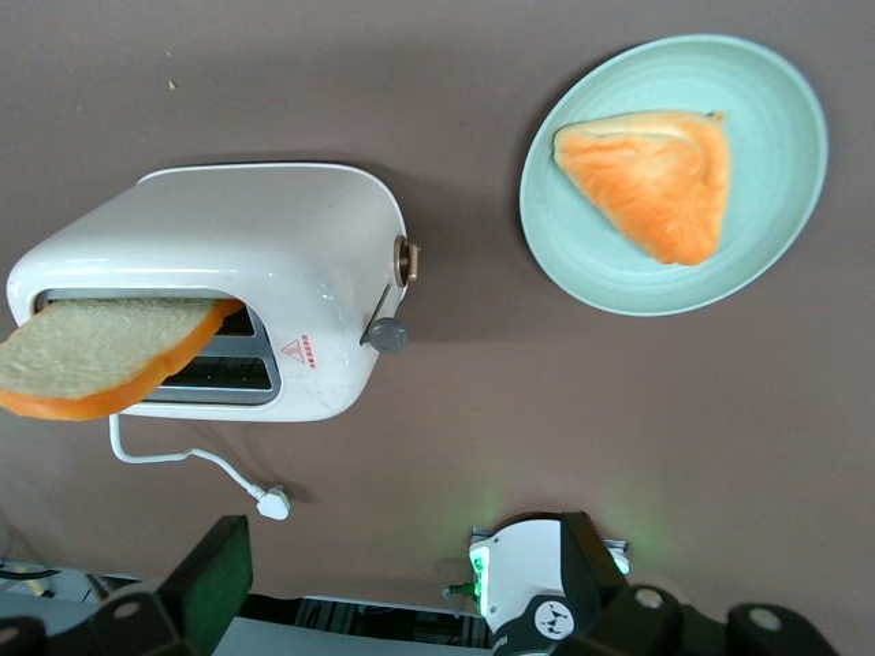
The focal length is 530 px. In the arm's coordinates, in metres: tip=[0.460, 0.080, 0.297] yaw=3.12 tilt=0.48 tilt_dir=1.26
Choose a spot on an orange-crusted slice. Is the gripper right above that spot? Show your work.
Orange-crusted slice: at (86, 358)
Spot straight below the gripper: (488, 181)
Error right in the picture ≈ -0.192 m
Error up in the picture ≈ -0.031 m
Picture right, in the arm's axes = (cos(yaw), sin(yaw)) = (cos(3.12), sin(3.12)) = (-1.000, 0.022)
Picture up, in the arm's axes = (-sin(yaw), cos(yaw)) = (-0.022, -1.000)
Move = error right × picture right + error up × picture up = -0.192 × (-1.000, 0.022) + (-0.031) × (-0.022, -1.000) = (0.193, 0.027) m
New position = tip + move = (0.460, 0.080) + (0.193, 0.027) = (0.653, 0.107) m
Distance to move = √(0.193² + 0.027²) = 0.195 m
Lined up (within 0.02 m)? 0.195 ≥ 0.02, so no
